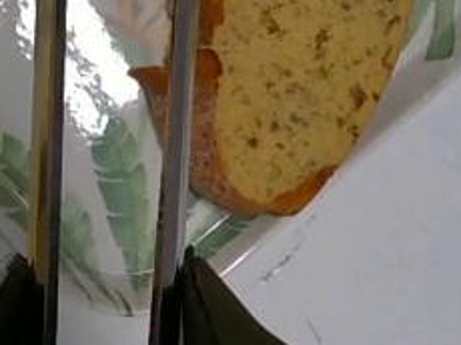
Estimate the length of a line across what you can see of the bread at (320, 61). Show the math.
Actual size ≈ 6.7 cm
Endpoints: (198, 55), (394, 66)
Size in pixels = sqrt((394 - 198)^2 + (66 - 55)^2) = 196 px
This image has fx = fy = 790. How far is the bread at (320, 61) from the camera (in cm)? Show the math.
Distance from the camera = focal length * actual size / size in pixels = 790 * 6.7 / 196 = 27.0 cm
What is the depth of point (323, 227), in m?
0.307
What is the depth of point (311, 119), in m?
0.262
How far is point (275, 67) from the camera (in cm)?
26.2
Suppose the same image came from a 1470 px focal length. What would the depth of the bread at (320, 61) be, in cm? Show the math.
Distance from the camera = focal length * actual size / size in pixels = 1470 * 6.7 / 196 = 50.2 cm
